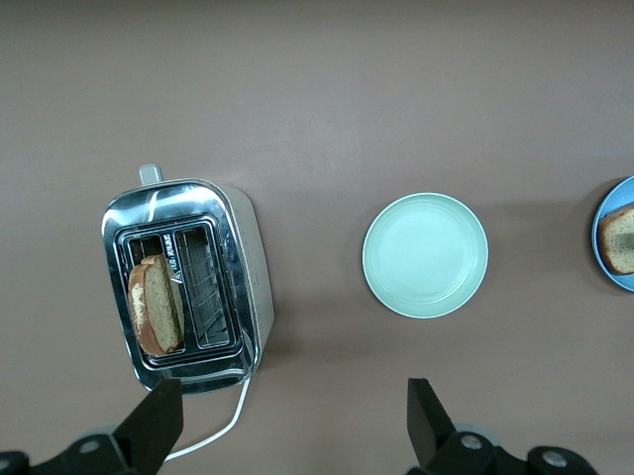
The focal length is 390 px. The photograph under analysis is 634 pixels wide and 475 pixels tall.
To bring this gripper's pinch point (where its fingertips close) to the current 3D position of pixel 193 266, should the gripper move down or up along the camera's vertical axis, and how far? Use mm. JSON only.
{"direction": "up", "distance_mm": 31}

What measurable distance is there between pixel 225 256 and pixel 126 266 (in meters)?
0.113

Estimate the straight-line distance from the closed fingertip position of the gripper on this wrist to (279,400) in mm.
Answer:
520

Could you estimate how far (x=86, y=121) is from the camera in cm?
59.2

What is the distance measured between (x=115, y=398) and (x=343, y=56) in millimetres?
665

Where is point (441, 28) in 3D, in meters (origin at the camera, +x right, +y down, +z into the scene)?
(0.188, -0.332, 0.590)

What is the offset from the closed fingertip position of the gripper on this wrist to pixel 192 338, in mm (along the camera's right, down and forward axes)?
(-137, 50, 277)

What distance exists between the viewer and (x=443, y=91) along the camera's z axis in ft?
1.966

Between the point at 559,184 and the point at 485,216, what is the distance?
0.130 meters

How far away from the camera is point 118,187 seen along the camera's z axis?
23.71 inches

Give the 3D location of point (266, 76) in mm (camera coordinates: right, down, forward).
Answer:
(-82, -256, 592)

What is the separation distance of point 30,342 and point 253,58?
1.908 feet

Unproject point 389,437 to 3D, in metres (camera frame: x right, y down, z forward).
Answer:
(0.119, 0.334, 0.649)

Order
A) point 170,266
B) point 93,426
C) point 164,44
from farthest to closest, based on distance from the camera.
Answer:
point 93,426
point 164,44
point 170,266

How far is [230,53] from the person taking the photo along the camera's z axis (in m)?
0.587

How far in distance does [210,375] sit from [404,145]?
43.4cm

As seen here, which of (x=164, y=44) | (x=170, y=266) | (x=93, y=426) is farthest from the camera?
(x=93, y=426)

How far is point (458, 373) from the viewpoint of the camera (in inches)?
25.27

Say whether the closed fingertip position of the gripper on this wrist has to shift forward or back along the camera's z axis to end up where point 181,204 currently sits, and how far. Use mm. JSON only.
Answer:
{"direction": "forward", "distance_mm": 259}

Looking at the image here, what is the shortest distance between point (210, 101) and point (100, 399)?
52.0 cm

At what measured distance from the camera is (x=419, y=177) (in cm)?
61.1

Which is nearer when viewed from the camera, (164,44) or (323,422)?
(164,44)

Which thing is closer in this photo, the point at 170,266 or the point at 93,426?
the point at 170,266

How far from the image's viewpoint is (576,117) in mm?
607

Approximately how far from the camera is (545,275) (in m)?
0.630

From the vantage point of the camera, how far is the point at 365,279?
24.57 inches
